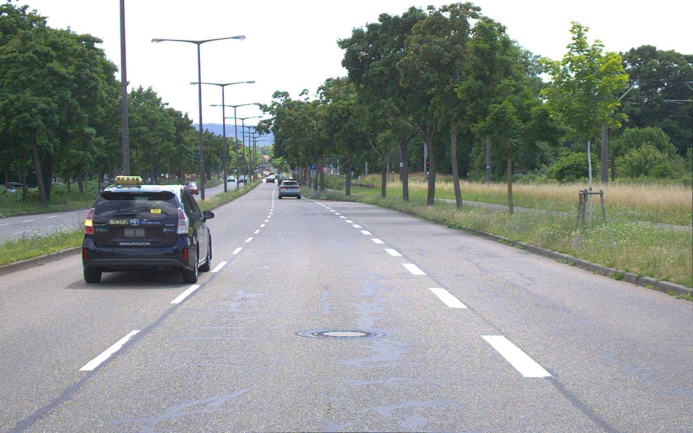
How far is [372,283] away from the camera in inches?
781

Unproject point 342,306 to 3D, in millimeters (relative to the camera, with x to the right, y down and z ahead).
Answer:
(-26, 1218, 16148)

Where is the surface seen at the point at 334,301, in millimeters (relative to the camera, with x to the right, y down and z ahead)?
(-139, 1192, 16612)

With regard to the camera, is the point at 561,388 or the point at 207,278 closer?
the point at 561,388

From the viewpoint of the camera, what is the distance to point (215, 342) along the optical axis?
40.5 feet

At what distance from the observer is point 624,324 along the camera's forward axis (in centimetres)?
1447

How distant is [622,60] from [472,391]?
22032 mm

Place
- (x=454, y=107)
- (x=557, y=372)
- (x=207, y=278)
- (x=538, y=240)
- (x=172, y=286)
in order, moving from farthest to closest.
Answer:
1. (x=454, y=107)
2. (x=538, y=240)
3. (x=207, y=278)
4. (x=172, y=286)
5. (x=557, y=372)

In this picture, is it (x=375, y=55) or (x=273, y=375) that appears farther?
(x=375, y=55)

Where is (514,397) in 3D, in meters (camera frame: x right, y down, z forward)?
(1.28, 1.39, 9.31)

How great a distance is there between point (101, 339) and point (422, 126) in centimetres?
6322

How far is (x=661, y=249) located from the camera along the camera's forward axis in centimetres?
2296

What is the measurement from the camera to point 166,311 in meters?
15.2

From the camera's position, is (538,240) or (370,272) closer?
(370,272)

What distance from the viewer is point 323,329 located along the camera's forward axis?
13556 mm

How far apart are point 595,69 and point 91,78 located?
176 ft

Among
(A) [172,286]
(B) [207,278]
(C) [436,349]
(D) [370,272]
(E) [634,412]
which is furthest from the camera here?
(D) [370,272]

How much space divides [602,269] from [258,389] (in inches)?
592

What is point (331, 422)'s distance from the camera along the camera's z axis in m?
8.14

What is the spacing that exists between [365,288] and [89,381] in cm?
913

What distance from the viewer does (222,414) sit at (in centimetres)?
847

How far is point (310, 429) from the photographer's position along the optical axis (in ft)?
26.5

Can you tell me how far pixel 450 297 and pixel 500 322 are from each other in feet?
9.91
